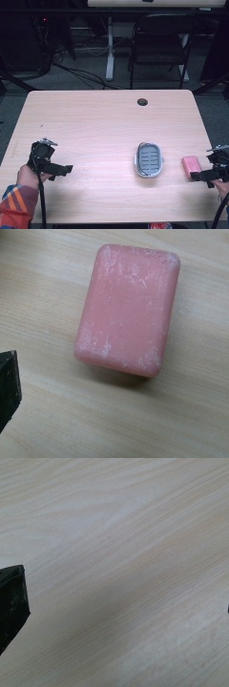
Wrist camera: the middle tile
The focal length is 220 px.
**Question:** Given 20 cm, is the pink soap bar at (127,309) nearer the camera than that? Answer yes or no.
**Answer:** yes

**Question:** How far does the camera sit from point (79,353)?
**Answer:** 12.7 cm

**Question:** Give the 3D distance separating the pink soap bar at (127,309) and point (105,401).
**Answer:** 6.5 cm

**Question:** I'd like to know which is nearer the camera: point (42,303) or point (16,385).
**Answer:** point (16,385)

